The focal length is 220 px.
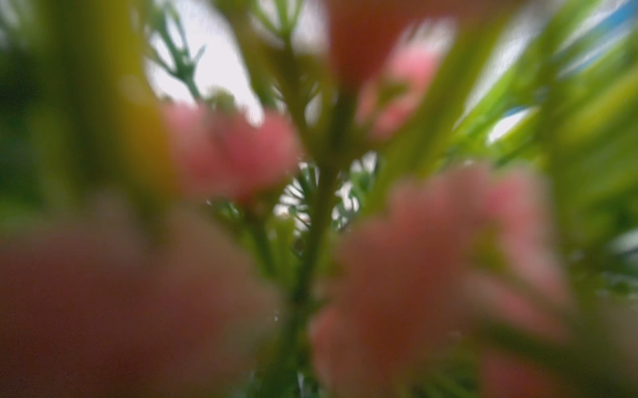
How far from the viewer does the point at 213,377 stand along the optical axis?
2.99 inches

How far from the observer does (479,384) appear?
8.3 cm

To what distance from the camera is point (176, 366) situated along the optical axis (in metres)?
0.070

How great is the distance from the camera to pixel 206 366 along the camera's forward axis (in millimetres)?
74

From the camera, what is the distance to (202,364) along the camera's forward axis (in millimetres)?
73

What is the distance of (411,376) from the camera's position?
8.5cm
